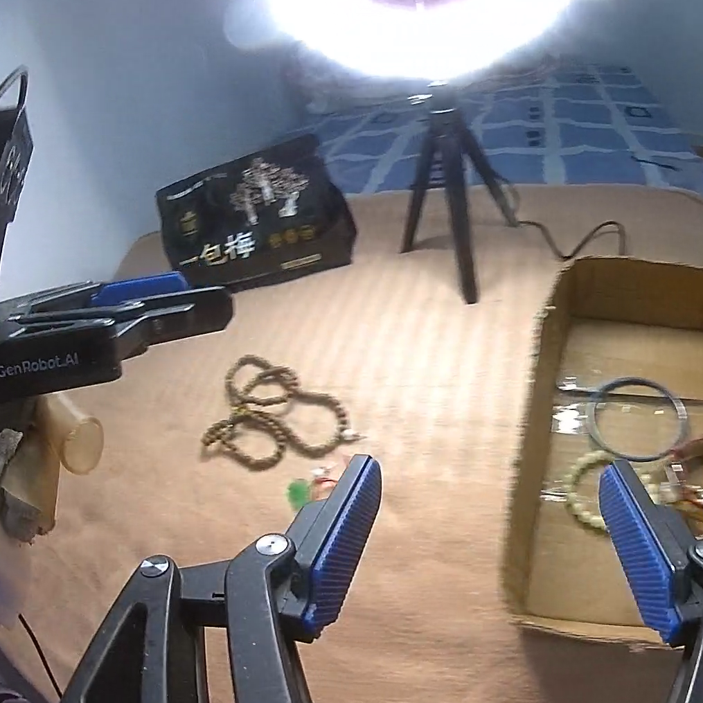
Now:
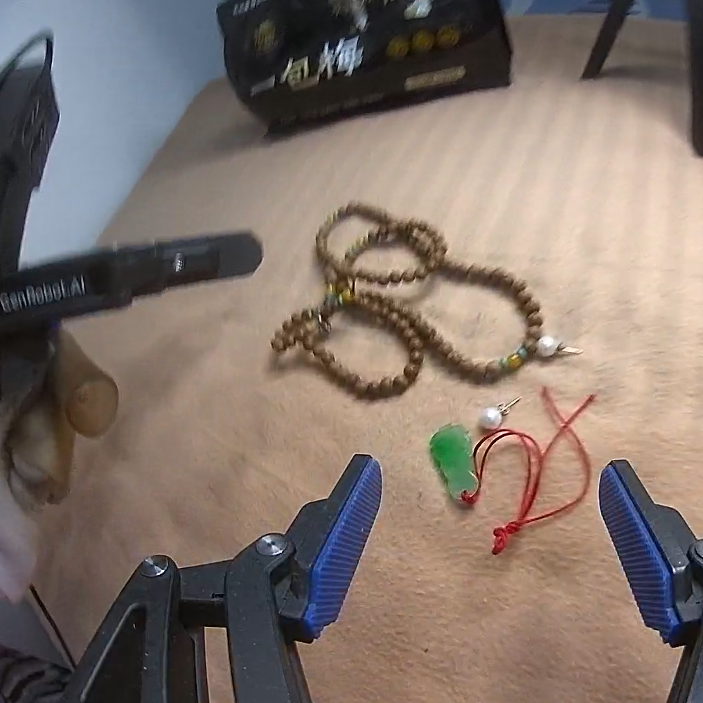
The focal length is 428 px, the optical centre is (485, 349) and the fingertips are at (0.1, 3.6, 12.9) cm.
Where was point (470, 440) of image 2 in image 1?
[308, 486]
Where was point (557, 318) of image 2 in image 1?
[355, 419]
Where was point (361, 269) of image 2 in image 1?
[253, 397]
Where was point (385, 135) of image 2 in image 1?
[269, 303]
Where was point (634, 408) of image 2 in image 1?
[394, 463]
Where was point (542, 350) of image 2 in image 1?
[347, 437]
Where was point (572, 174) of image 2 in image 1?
[377, 329]
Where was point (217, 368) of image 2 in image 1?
[165, 457]
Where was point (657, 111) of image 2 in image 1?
[443, 273]
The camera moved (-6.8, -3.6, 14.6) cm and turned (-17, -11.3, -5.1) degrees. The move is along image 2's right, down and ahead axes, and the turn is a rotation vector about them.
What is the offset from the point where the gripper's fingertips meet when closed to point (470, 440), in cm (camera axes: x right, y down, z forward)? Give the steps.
In image 1: (308, 486)
Lens distortion: too large to triangulate
Depth ≈ 17.3 cm
Right of the camera = (x - centre x) · depth / focal length = (470 - 485) · 17.3 / 428 = -0.6 cm
Down from the camera = (y - centre y) · depth / focal length = (440 - 349) · 17.3 / 428 = 3.7 cm
From the fingertips = (right, down, depth) - fingertips = (-0.6, 3.7, 17.3) - (0.1, 3.6, 12.9) = (-0.7, 0.1, 4.4) cm
Between the fingers? no
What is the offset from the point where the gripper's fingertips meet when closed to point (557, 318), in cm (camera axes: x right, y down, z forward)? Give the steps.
In image 1: (355, 419)
Lens distortion: too large to triangulate
Depth ≈ 19.0 cm
Right of the camera = (x - centre x) · depth / focal length = (557 - 485) · 19.0 / 428 = 3.2 cm
Down from the camera = (y - centre y) · depth / focal length = (318 - 349) · 19.0 / 428 = -1.4 cm
From the fingertips = (right, down, depth) - fingertips = (3.2, -1.4, 19.0) - (0.1, 3.6, 12.9) = (3.1, -5.0, 6.1) cm
Between the fingers? no
